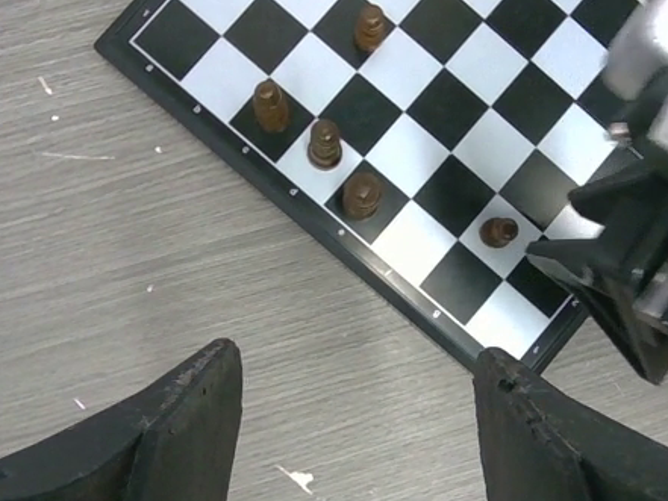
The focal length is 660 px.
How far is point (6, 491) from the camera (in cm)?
6.3
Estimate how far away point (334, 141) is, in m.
0.287
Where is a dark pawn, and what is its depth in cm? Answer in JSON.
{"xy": [270, 100], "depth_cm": 29.3}
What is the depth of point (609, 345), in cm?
35.5
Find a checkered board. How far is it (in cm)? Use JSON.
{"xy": [471, 108], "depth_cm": 33.5}
